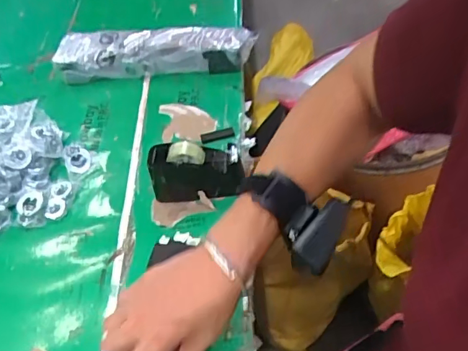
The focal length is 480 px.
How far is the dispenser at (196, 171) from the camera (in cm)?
61.6
